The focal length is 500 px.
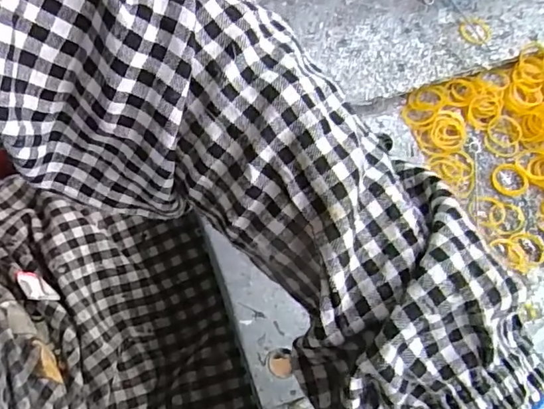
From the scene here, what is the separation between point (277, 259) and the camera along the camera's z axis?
0.674 feet

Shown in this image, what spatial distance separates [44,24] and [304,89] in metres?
0.093

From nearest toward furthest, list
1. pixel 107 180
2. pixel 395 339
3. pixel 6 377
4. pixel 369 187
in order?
pixel 395 339, pixel 369 187, pixel 107 180, pixel 6 377

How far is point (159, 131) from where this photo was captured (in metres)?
0.189

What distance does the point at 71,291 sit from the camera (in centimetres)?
39.4

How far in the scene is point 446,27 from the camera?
45.8cm

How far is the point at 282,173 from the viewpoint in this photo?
0.188 metres

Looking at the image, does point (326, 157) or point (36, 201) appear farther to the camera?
point (36, 201)

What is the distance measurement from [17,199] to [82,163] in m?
0.257

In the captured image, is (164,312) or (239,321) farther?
(164,312)

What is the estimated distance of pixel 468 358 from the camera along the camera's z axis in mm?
186

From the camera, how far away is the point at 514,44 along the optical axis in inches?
17.80

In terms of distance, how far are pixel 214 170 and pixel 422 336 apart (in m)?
0.099

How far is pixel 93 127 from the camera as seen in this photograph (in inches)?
7.69

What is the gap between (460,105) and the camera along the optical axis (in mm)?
439

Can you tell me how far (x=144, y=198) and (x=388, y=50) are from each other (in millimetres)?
306

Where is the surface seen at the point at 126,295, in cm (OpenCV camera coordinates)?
(-12.4, 7.7, 42.9)

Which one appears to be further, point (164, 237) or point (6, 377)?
point (164, 237)

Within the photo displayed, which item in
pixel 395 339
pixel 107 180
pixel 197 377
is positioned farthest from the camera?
pixel 197 377

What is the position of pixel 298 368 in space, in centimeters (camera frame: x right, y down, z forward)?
(1.1, 6.9, 21.3)

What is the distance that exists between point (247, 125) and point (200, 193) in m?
0.038

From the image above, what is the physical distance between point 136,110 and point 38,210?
28.6 cm

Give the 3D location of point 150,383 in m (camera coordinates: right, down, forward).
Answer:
(-0.098, 0.145, 0.407)
